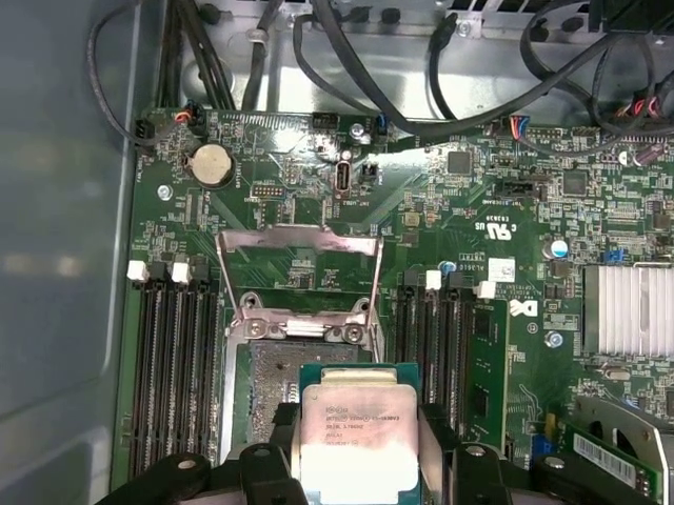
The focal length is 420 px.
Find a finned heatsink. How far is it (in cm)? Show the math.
Location: (628, 300)
Endpoints: (629, 267), (629, 355)
Span in pixels = 355 - 267 = 88 px
True span: about 4.1 cm
Distance from the camera = focal length * true span / span in pixels = 420 * 4.1 / 88 = 19.6 cm
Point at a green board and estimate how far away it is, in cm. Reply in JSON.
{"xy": [474, 200], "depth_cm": 20.7}
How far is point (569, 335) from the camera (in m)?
0.202
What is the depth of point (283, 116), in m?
0.211
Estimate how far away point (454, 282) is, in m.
0.186
